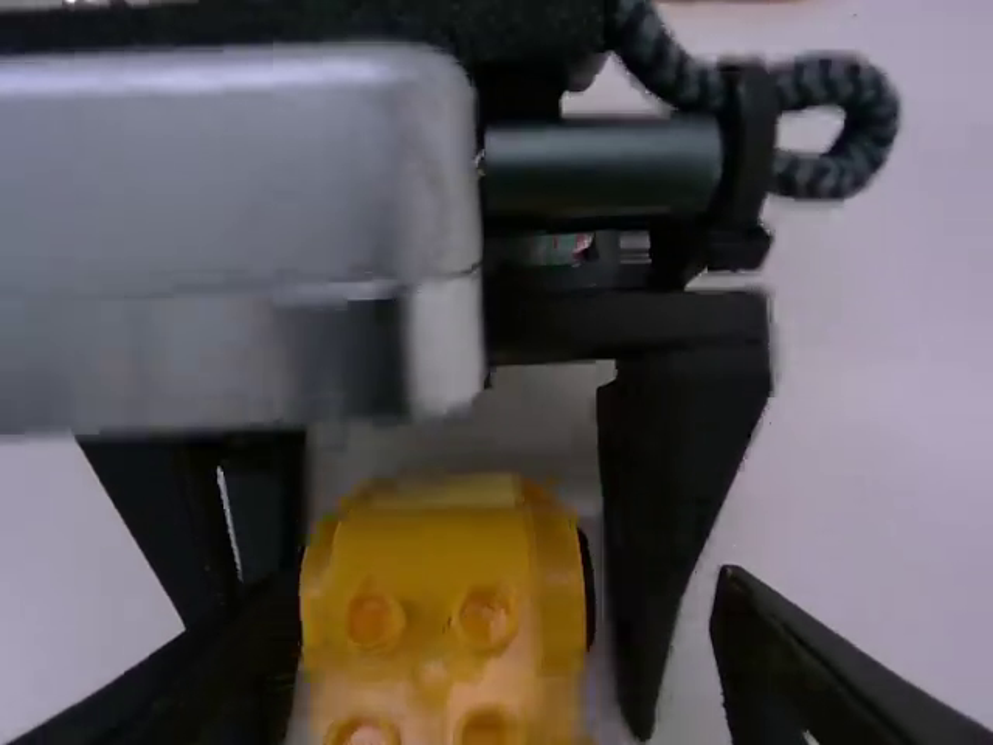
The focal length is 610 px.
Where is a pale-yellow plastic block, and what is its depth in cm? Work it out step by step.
Location: (442, 598)
Edge pixels: (301, 609), (584, 609)
Span in pixels = 584 - 301 = 283 px
Physical span ≈ 4.4 cm
Depth = focal length * physical span / span in pixels = 610 * 4.4 / 283 = 9.5 cm
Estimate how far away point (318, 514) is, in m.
0.16
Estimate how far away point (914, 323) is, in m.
0.20
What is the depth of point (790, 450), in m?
0.17
